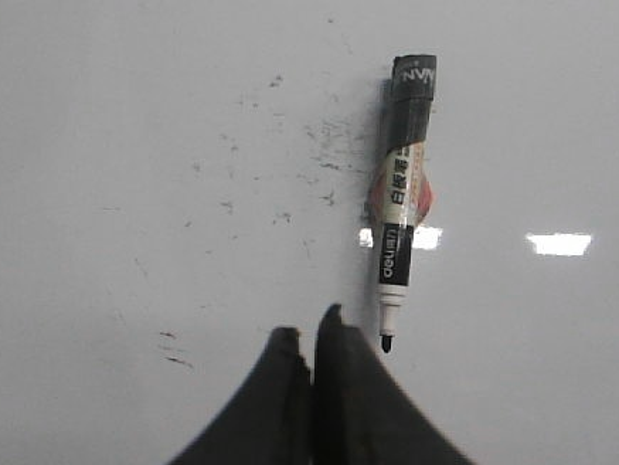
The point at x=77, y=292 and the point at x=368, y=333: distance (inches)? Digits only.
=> 5.7
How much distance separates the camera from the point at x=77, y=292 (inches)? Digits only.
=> 13.7
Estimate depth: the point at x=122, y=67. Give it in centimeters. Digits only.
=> 35.2
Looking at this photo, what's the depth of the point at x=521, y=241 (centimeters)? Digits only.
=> 34.6
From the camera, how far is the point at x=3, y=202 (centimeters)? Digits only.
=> 35.1
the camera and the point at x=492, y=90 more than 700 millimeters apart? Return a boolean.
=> false
